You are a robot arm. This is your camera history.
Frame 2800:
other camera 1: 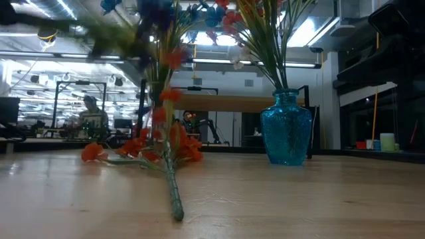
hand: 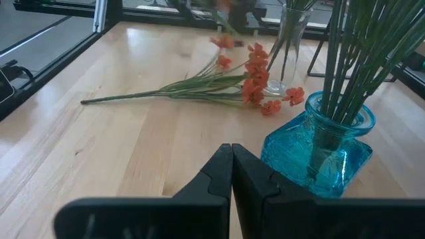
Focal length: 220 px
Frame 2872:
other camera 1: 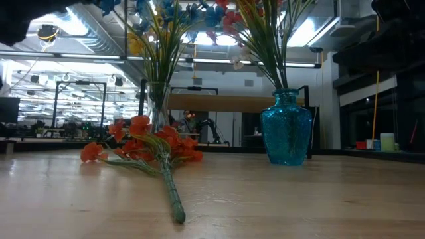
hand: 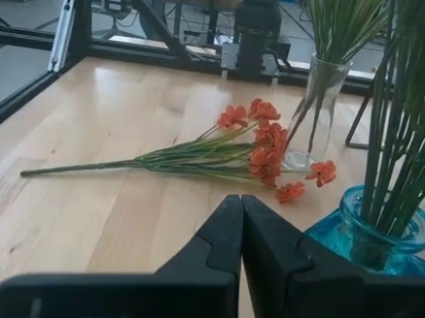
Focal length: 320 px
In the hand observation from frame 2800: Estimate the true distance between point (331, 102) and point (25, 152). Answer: 12.6 inches or so.
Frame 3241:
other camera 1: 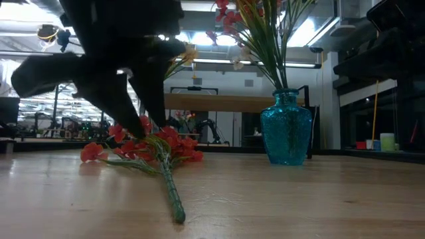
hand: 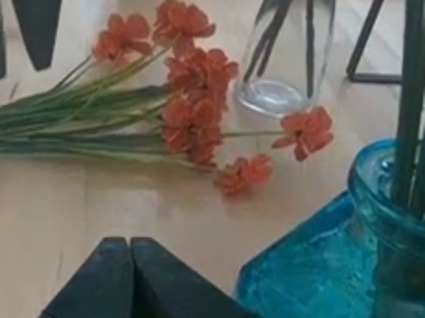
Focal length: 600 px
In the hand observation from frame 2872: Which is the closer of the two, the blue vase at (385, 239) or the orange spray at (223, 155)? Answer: That would be the blue vase.
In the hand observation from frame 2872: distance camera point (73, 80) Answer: It's roughly 21.5 inches from the lens.
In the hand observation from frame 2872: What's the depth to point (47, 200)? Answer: It's about 12.1 inches away.
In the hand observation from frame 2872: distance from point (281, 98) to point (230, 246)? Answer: Best guess: 22.3 inches.
